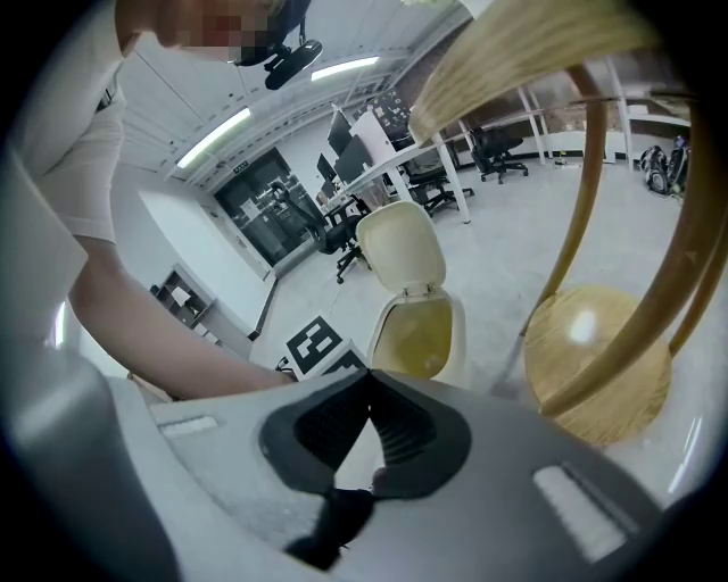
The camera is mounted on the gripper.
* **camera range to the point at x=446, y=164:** 1.09m
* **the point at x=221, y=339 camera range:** 1.46m
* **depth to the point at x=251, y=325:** 1.95m
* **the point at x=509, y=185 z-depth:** 1.46m
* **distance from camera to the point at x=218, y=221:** 2.85m
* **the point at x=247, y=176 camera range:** 3.17m
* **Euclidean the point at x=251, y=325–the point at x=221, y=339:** 0.50m
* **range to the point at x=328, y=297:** 1.69m
